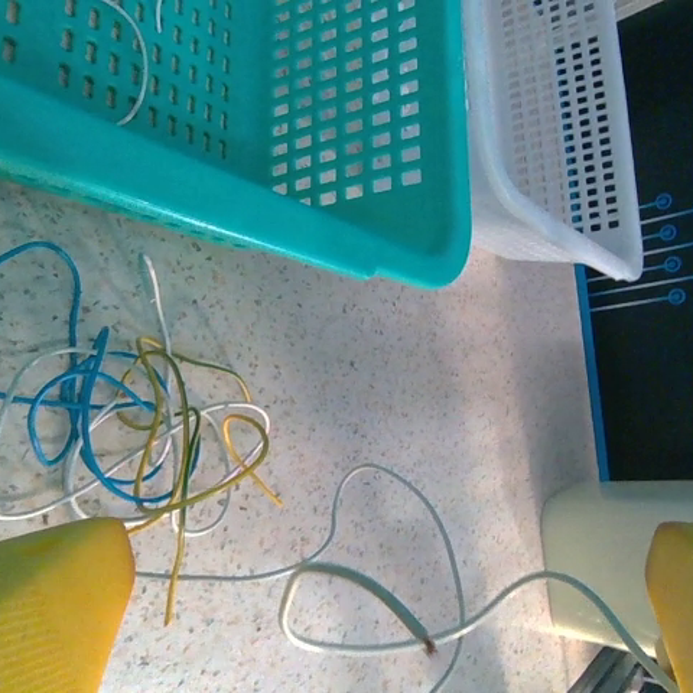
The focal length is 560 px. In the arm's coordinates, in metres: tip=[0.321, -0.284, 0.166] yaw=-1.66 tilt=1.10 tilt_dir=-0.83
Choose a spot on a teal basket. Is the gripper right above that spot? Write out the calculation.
Teal basket: at (298, 129)
Where the gripper would land: (18, 516)
Offset right in the picture ≈ 0.083 m
Offset up in the picture ≈ 0.176 m
Picture right, in the arm's axes = (cos(yaw), sin(yaw)) = (cos(-1.66), sin(-1.66)) = (-0.089, -0.996)
Picture up, in the arm's axes = (-sin(yaw), cos(yaw)) = (0.996, -0.089)
Move = offset right × picture right + offset up × picture up = 0.083 × (-0.089, -0.996) + 0.176 × (0.996, -0.089) = (0.168, -0.098) m
New position = tip + move = (0.321, -0.284) + (0.168, -0.098) = (0.489, -0.382) m
Length of the move = √(0.168² + (-0.098)²) = 0.194 m
Lined up (within 0.02 m)? 0.194 ≥ 0.02, so no
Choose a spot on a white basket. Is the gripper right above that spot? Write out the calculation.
White basket: at (555, 184)
Where the gripper would land: (18, 516)
Offset right in the picture ≈ 0.354 m
Offset up in the picture ≈ 0.263 m
Picture right, in the arm's axes = (cos(yaw), sin(yaw)) = (cos(-1.66), sin(-1.66)) = (-0.089, -0.996)
Picture up, in the arm's axes = (-sin(yaw), cos(yaw)) = (0.996, -0.089)
Move = offset right × picture right + offset up × picture up = 0.354 × (-0.089, -0.996) + 0.263 × (0.996, -0.089) = (0.230, -0.376) m
New position = tip + move = (0.321, -0.284) + (0.230, -0.376) = (0.551, -0.660) m
Length of the move = √(0.230² + (-0.376)²) = 0.441 m
Lined up (within 0.02 m)? 0.441 ≥ 0.02, so no
